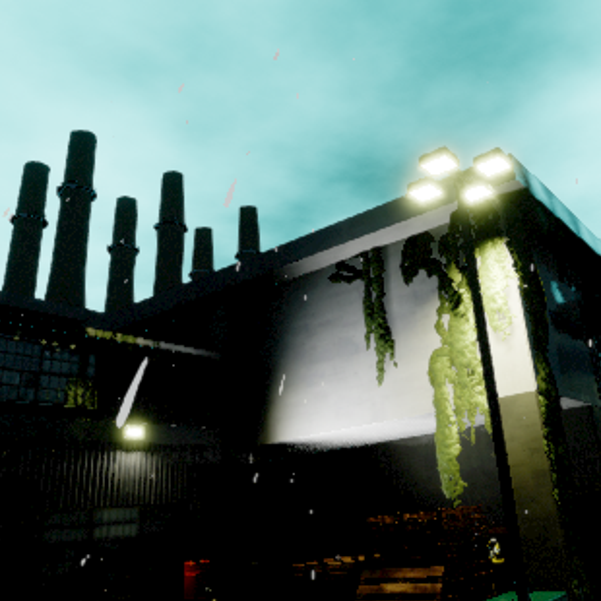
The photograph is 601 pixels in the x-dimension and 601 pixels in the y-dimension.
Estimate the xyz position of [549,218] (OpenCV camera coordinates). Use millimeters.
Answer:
(7084, -2306, 16534)

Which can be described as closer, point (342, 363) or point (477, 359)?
point (477, 359)

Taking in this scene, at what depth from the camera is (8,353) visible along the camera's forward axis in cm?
1535

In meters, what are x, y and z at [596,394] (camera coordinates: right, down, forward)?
(9.60, 3.03, 19.12)

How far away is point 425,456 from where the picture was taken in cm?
2012

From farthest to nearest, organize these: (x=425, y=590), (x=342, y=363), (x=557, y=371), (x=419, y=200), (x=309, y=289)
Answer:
(x=309, y=289)
(x=342, y=363)
(x=557, y=371)
(x=419, y=200)
(x=425, y=590)

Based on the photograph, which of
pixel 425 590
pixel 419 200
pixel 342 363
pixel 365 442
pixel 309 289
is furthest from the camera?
pixel 365 442

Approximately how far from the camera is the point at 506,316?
1425cm

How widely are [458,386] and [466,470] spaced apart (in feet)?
16.1

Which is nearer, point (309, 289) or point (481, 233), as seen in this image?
point (481, 233)

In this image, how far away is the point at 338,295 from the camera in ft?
61.6

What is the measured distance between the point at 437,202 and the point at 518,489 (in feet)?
23.7

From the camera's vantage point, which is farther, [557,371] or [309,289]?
[309,289]

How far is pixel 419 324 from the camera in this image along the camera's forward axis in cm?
1660

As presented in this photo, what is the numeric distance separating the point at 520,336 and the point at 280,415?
8.17 metres

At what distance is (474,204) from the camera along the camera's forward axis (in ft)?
51.0

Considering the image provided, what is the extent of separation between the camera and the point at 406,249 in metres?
17.4

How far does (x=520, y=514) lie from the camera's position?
43.6ft

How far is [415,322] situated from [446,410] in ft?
8.31

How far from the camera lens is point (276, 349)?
20.1m

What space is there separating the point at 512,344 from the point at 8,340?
11.7 metres

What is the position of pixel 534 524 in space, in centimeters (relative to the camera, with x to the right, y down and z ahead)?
(506, 475, 1305)

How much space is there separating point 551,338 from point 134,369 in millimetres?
11446
